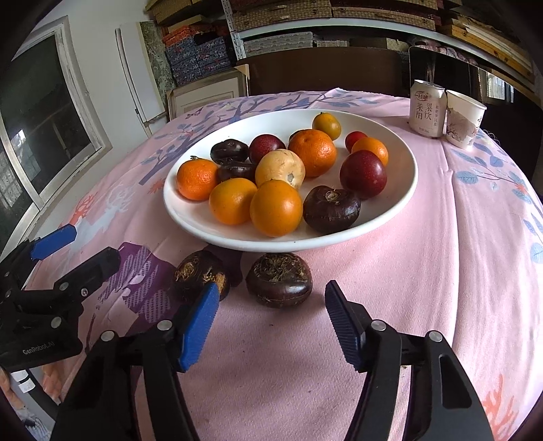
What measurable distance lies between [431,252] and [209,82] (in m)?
1.371

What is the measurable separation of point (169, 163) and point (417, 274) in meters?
0.371

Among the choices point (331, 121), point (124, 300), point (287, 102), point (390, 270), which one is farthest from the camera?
point (287, 102)

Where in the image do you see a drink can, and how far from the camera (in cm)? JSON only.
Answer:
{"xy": [426, 109], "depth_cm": 21.2}

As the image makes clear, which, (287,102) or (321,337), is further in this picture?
(287,102)

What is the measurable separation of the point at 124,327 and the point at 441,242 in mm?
272

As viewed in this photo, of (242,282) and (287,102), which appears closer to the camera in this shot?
(242,282)

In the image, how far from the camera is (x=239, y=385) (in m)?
0.097

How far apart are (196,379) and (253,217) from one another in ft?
0.380

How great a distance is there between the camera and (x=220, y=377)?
101mm

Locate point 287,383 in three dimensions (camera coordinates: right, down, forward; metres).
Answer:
(0.008, 0.086, 0.094)

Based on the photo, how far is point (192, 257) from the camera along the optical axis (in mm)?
143

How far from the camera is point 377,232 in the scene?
15.0cm

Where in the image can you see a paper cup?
(463, 119)

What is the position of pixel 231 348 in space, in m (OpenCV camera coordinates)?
(-0.026, 0.073, 0.114)

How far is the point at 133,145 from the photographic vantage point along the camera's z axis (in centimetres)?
108.2

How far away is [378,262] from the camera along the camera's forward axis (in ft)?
0.438

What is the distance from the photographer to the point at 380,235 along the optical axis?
0.483 ft

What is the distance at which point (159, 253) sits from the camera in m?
0.179

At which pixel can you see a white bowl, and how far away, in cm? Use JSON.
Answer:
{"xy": [400, 200], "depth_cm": 11.9}
